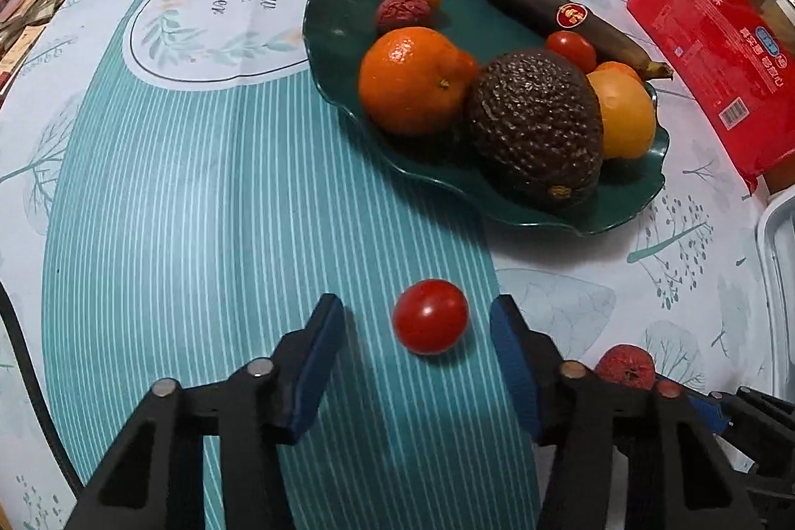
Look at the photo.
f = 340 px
measured distance the wrinkled dark red fruit at (628, 365) to the green plate at (338, 22) (centimetres) ... 22.6
the bigger orange at (415, 80) → the tomato at (430, 312) length (centimetres) ... 8.1
the tomato at (430, 312) grip opening (centimetres) ... 2.6
